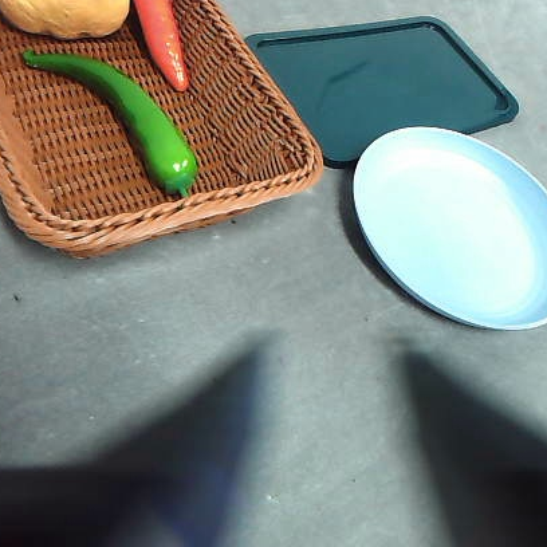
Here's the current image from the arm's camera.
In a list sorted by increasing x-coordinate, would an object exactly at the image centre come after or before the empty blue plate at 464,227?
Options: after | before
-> before
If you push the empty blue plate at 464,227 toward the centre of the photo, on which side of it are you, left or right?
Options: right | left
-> right
